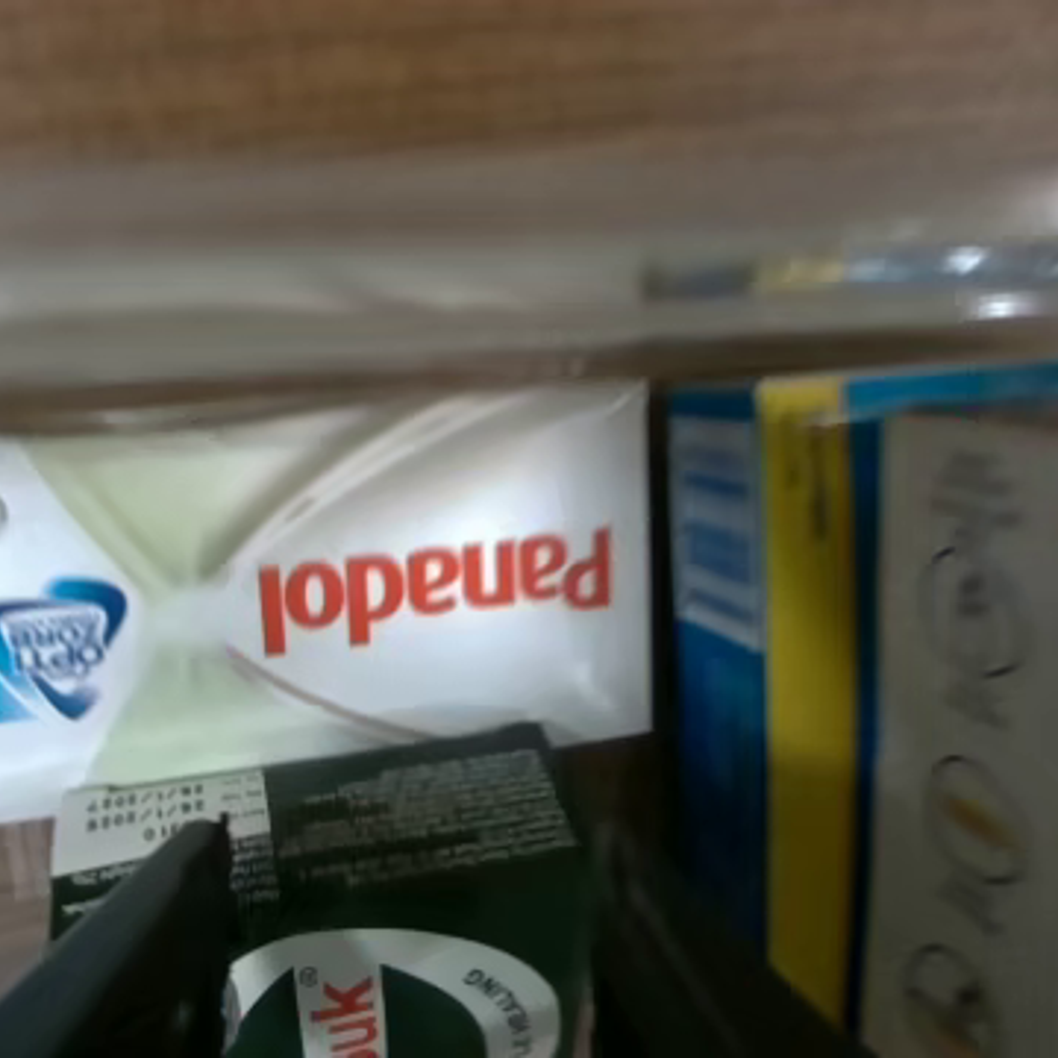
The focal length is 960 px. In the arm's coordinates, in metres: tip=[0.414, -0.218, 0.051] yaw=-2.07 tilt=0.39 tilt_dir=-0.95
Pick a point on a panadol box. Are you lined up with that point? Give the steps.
Panadol box: pixel (415, 574)
Going straight down, the gripper lands at: (372, 783)
Error right in the picture ≈ 0.007 m
Error up in the picture ≈ 0.025 m
Picture right, in the arm's axes = (cos(yaw), sin(yaw)) = (cos(-2.07), sin(-2.07)) = (-0.479, -0.878)
Picture up, in the arm's axes = (-sin(yaw), cos(yaw)) = (0.878, -0.479)
Move = error right · picture right + error up · picture up = 0.007 · (-0.479, -0.878) + 0.025 · (0.878, -0.479) = (0.019, -0.018) m
Goal = tip + move = (0.414, -0.218) + (0.019, -0.018) = (0.433, -0.236) m
Length of the move = √(0.019² + (-0.018)²) = 0.026 m
Lined up (within 0.02 m)? 0.026 ≥ 0.02, so no
